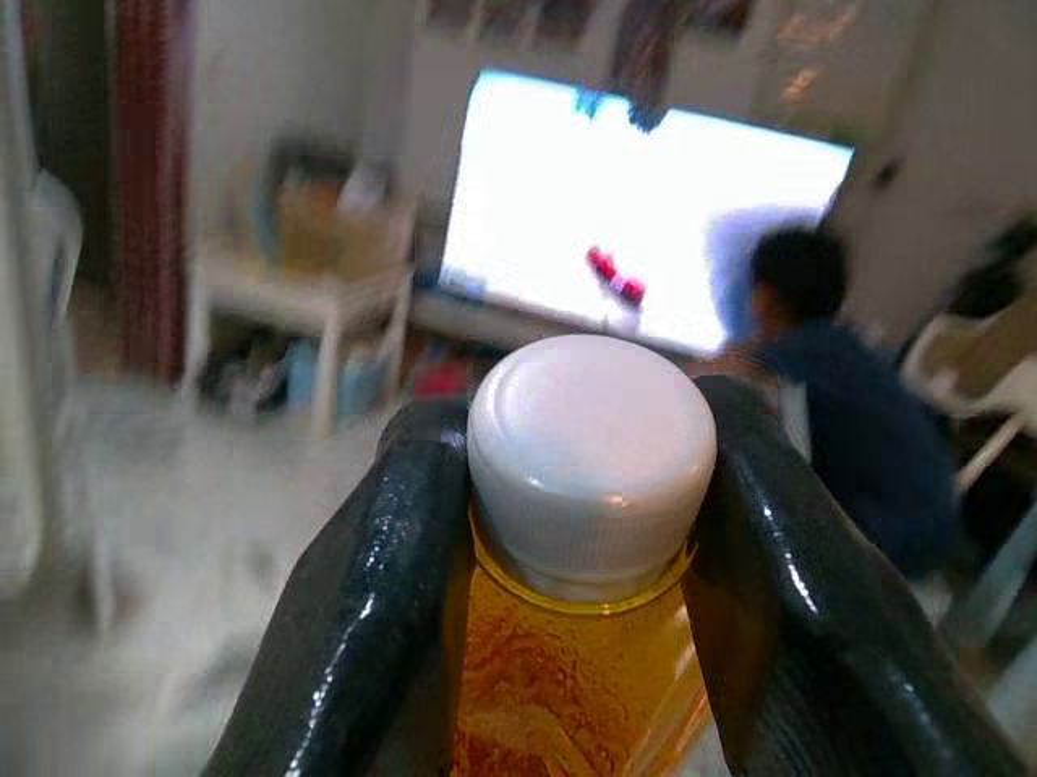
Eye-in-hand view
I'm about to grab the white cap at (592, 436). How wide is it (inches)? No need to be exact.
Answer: Probably around 1 in.
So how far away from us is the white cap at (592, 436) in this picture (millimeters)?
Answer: That's 70 mm.
